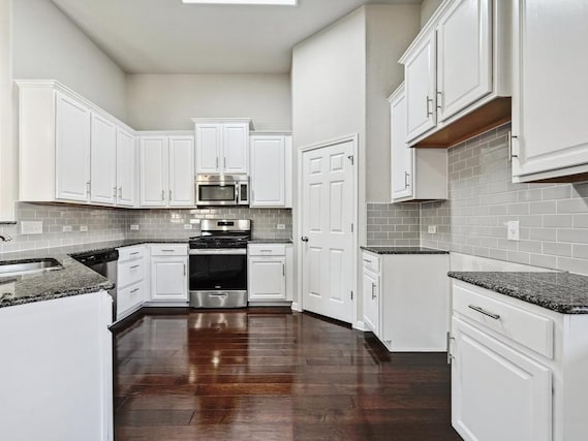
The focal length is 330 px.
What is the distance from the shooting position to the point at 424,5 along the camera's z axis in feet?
11.2

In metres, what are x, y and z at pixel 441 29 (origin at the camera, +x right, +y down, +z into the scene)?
(0.95, -1.24, 2.15)

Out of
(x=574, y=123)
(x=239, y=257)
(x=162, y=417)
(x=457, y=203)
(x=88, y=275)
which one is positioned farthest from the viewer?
(x=239, y=257)

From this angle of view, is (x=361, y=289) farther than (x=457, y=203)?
Yes

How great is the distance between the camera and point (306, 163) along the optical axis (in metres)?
4.06

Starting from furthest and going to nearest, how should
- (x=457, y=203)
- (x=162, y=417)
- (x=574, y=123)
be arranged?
1. (x=457, y=203)
2. (x=162, y=417)
3. (x=574, y=123)

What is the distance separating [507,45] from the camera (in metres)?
1.63

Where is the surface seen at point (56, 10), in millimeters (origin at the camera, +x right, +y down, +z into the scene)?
(-2447, -2157, 3248)

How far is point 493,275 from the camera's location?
1585mm

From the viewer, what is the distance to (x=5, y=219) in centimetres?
265

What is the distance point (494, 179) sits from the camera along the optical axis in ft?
7.45

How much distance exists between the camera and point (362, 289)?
136 inches

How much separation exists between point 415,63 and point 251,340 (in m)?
2.78

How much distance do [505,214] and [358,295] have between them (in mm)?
1719

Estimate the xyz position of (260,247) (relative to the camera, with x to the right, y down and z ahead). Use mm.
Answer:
(-442, 355, 4278)

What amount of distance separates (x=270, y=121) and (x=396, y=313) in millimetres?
3373

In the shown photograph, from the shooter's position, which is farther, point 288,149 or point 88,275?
point 288,149

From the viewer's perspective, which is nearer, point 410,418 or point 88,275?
point 88,275

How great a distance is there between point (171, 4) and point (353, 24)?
195 cm

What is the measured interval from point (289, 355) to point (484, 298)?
70.9 inches

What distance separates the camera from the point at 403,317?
287 centimetres

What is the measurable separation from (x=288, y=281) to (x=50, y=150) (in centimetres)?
292

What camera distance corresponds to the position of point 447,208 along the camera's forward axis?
2917 mm
